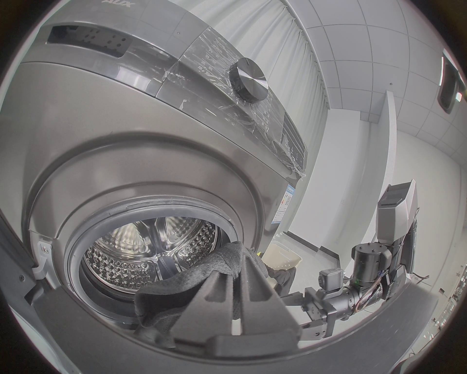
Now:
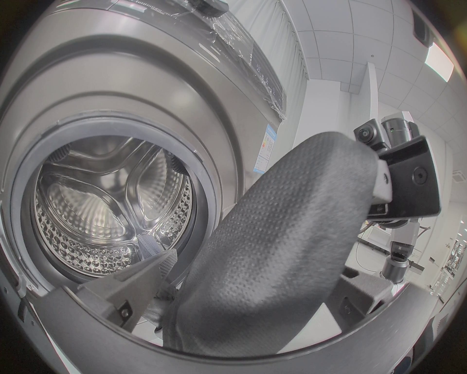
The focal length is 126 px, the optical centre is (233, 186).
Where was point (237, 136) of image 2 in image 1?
[262, 202]
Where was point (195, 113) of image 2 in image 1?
[232, 191]
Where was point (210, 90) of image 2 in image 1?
[246, 174]
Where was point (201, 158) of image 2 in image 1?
[233, 223]
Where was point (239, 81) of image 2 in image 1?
[269, 159]
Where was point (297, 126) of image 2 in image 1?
[316, 156]
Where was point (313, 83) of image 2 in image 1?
[334, 112]
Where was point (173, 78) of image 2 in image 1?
[219, 168]
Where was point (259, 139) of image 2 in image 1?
[279, 198]
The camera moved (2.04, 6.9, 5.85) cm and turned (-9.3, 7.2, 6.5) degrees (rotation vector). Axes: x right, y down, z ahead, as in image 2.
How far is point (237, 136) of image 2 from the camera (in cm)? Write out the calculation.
Same point in image 1: (262, 202)
Lens distortion: small
Without the rotation = (262, 202) rotated by (9.3, -7.2, -6.5) degrees = (246, 179)
Parallax in y = 179 − 136 = 43 px
Pixels from centre = 179 − 186 = -7 px
Depth = (focal length × move down − pixels from centre × move ahead) / parallax = (126 × 6.9 − (-7) × 5.85) / 43 = (869.4 − (-40.95)) / 43 = 910.35 / 43 = 21.2 cm
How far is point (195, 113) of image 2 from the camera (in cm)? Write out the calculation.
Same point in image 1: (232, 191)
Lens distortion: too large to triangulate
Depth by eye ≈ 14.3 cm
